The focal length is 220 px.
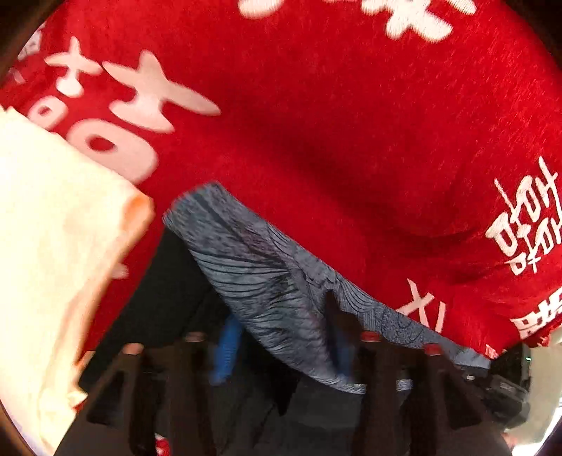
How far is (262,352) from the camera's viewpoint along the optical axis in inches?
5.16

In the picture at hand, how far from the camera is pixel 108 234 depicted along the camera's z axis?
0.388 ft

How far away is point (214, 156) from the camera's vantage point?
0.587ft

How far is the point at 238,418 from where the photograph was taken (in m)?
0.107

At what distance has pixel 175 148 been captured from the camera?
0.169 m

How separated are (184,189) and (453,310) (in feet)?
1.213

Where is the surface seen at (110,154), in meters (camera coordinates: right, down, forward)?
(-0.159, -0.079, 0.145)

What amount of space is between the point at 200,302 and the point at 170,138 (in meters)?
0.153

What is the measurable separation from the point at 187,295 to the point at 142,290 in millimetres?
29

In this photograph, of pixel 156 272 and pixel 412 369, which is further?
pixel 156 272

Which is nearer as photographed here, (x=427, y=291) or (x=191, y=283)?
(x=191, y=283)

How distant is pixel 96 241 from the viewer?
0.111 m

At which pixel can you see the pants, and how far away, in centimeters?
[267, 281], 12.7 centimeters

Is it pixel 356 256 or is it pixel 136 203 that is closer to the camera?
pixel 136 203

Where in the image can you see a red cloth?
(334, 123)

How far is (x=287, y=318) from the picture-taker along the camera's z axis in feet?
0.400

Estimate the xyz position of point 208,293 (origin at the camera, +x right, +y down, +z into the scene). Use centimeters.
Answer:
(-4.5, 3.4, 12.8)

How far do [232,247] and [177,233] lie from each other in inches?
1.52

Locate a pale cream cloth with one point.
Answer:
(53,246)

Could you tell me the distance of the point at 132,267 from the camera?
12.5cm
